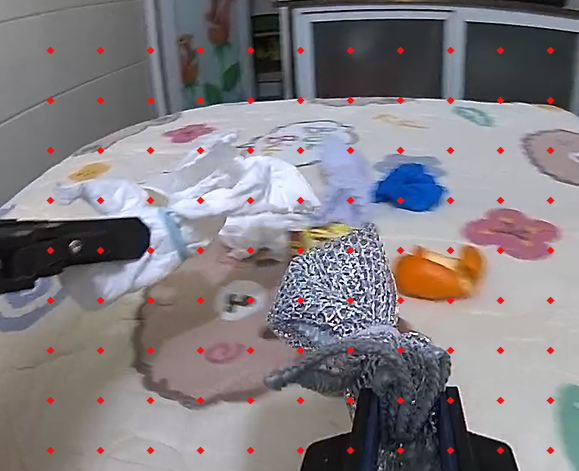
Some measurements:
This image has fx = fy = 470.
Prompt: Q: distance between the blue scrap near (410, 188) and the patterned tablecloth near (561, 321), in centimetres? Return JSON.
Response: {"answer_cm": 18.9}

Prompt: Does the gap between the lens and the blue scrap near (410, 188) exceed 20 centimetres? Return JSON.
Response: {"answer": true}

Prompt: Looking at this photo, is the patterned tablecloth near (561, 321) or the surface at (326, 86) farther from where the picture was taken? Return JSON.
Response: {"answer": "surface at (326, 86)"}

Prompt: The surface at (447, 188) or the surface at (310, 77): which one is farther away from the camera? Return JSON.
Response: {"answer": "surface at (310, 77)"}

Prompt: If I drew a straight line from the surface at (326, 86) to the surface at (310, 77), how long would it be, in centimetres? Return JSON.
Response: {"answer_cm": 6.4}

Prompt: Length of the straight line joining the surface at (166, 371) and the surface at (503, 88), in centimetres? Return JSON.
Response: {"answer_cm": 144.5}

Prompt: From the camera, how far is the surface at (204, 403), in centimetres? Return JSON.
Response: {"answer_cm": 23.9}

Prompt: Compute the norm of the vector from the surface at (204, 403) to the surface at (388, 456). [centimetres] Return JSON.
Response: {"answer_cm": 14.2}

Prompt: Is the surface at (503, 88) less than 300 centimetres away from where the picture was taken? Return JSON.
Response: {"answer": true}

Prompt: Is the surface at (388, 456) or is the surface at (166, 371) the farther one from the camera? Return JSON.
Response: {"answer": "surface at (166, 371)"}

